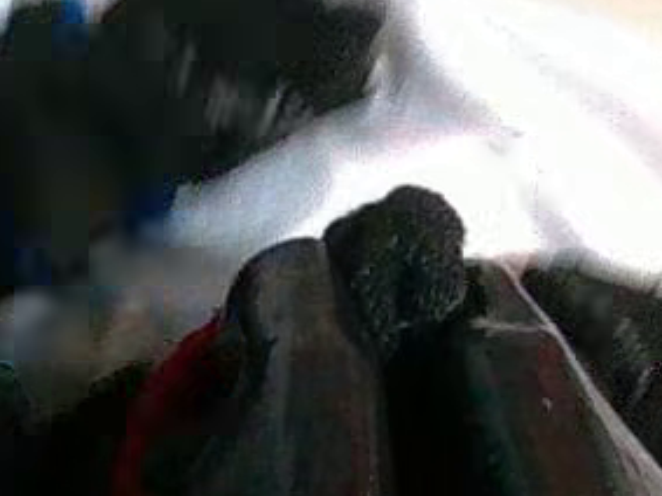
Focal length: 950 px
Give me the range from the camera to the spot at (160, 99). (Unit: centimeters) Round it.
Roughly 16 cm.
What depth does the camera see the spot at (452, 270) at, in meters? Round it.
Roughly 0.09 m.
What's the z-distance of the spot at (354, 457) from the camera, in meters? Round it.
Roughly 0.06 m.
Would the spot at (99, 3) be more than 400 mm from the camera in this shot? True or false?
False.
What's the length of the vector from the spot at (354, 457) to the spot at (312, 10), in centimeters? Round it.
Roughly 13 cm.
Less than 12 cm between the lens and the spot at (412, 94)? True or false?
False.
